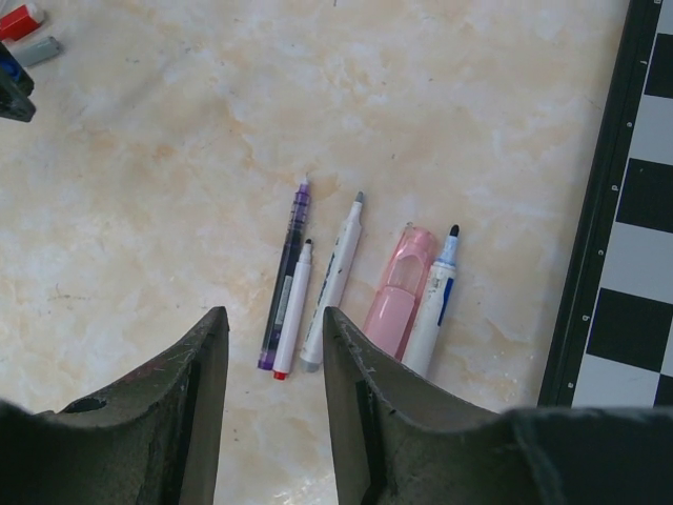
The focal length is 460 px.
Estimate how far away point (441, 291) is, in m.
0.259
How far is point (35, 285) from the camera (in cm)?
31.5
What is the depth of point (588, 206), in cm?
24.0
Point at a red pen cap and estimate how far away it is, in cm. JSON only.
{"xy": [11, 23], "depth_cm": 32.7}
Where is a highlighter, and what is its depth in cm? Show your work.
Position in the image: (398, 297)
Edges: (381, 284), (421, 297)
Size in the image = √((421 - 381)² + (297 - 284)²) = 42 px
Real size ≈ 2.4 cm
Depth = focal length × real size / size in the image = 460 × 2.4 / 42 = 26.3 cm
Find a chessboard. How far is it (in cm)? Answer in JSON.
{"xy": [643, 344], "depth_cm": 22.9}
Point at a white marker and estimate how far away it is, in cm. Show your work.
Position in the image: (351, 228)
Edges: (306, 370), (363, 194)
Size in the image = √((363 - 306)² + (370 - 194)²) = 185 px
Real size ≈ 11.1 cm
Depth = focal length × real size / size in the image = 460 × 11.1 / 185 = 27.6 cm
